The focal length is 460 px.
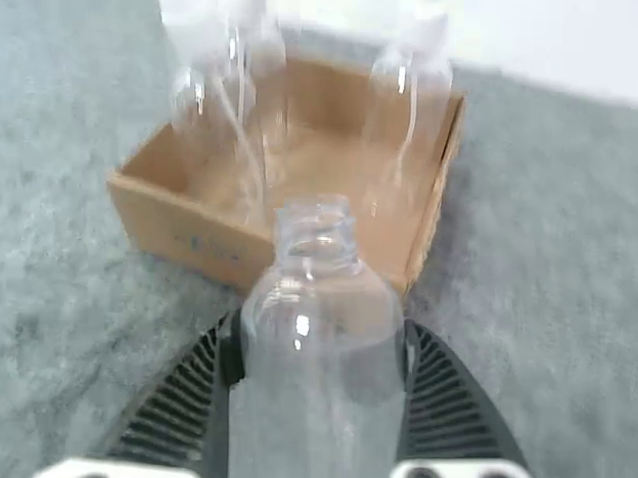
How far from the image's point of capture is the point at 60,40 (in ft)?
1.36

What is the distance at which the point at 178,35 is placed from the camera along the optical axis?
190 mm

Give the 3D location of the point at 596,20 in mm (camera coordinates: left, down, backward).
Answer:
(-219, -172, -361)

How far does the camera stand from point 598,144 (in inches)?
14.26

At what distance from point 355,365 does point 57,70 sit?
37.4 cm

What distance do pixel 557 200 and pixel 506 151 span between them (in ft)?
0.19

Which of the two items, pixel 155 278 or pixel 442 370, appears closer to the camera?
pixel 442 370

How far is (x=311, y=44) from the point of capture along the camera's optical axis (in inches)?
17.74

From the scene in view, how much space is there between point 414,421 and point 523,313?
0.578ft

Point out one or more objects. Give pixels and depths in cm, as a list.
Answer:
- held bottle (317, 333): 12.0 cm

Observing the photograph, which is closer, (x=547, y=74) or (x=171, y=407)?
(x=171, y=407)

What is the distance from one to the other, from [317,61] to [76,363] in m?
0.23

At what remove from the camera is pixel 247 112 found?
9.19 inches

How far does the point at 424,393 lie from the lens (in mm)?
97

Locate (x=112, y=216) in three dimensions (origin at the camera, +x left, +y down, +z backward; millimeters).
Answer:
(120, -13, -272)

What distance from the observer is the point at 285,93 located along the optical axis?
0.33m

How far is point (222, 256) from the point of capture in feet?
0.79

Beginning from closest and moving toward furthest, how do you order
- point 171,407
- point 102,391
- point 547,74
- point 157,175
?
point 171,407 < point 102,391 < point 157,175 < point 547,74
